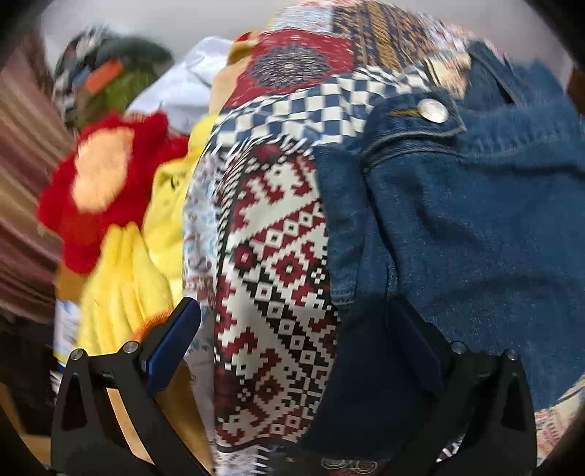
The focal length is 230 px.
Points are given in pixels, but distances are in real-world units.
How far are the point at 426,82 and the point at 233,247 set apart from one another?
22.8 cm

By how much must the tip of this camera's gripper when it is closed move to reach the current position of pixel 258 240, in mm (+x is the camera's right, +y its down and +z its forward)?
(-21, -32, 5)

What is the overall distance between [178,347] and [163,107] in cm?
46.1

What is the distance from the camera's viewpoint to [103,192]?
0.728ft

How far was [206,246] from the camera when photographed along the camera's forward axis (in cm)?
13.8

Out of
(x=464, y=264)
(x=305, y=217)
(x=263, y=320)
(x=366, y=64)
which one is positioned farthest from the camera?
(x=366, y=64)

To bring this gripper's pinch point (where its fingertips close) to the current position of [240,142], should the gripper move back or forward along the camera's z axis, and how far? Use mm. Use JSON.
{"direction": "forward", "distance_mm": 33}

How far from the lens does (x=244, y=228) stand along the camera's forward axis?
5.21 inches

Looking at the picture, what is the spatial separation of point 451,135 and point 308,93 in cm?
12.9

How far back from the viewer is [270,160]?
149mm

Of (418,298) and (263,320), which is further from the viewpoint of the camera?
(263,320)

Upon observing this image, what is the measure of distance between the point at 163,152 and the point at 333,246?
1.003ft

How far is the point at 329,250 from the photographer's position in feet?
0.45

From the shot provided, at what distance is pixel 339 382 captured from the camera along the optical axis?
0.312 ft

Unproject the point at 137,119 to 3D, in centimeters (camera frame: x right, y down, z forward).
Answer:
(-27.9, -20.7, 29.0)

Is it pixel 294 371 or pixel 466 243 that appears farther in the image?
pixel 294 371

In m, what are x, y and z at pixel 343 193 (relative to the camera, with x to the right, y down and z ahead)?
(0.029, -0.025, 0.129)

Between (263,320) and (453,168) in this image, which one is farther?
(263,320)

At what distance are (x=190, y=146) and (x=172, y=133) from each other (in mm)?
141

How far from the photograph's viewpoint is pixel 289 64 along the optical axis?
25.5cm

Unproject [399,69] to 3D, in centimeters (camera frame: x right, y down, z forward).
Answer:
(13.4, -21.0, 20.3)

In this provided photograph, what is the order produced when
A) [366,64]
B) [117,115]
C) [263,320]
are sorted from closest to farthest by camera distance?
[263,320], [366,64], [117,115]

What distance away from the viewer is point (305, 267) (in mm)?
143

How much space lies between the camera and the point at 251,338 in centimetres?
12.1

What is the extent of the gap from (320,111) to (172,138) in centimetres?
27.5

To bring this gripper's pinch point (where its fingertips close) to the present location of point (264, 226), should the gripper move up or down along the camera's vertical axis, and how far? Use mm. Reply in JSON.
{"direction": "up", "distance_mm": 41}

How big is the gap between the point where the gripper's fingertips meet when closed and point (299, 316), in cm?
1.9
